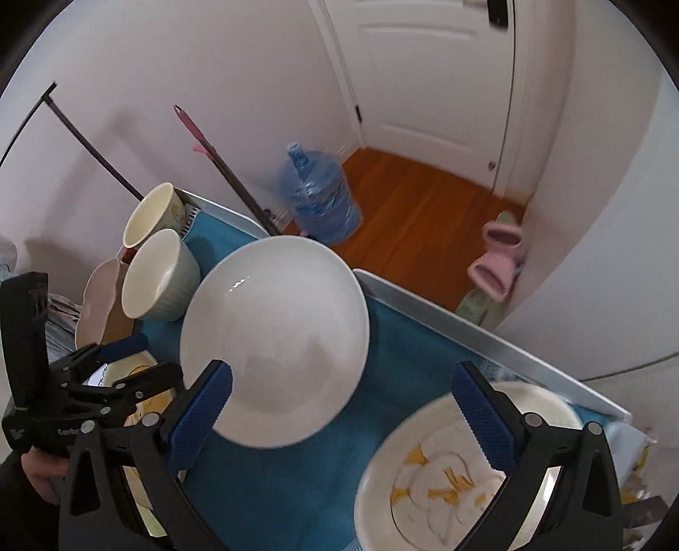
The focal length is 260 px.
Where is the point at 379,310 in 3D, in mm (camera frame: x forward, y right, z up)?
(205, 32, -18)

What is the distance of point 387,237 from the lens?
1.11 meters

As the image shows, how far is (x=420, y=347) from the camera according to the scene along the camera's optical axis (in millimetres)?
186

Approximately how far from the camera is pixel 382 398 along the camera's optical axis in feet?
0.59

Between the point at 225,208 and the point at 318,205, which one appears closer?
the point at 225,208

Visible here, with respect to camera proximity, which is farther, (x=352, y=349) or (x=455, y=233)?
(x=455, y=233)

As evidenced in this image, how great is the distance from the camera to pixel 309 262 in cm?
22.0

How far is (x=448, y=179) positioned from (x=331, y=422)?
1.32 metres

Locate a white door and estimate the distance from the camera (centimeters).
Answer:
(428, 72), 74.4 centimeters

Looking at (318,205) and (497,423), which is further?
(318,205)

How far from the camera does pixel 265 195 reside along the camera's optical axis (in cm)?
110.6

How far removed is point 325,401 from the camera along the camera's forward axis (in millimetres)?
175

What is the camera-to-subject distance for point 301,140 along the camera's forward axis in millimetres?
1093

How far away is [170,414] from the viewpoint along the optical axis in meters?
0.07

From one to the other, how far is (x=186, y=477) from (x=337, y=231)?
1.03 meters

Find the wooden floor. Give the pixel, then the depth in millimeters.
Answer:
(424,199), 1149 millimeters

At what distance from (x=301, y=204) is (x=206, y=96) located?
1.834ft

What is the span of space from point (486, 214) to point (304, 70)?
1075 millimetres

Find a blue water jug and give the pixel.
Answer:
(316, 197)

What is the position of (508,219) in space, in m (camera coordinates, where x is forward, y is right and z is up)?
(0.998, 0.791, 0.320)
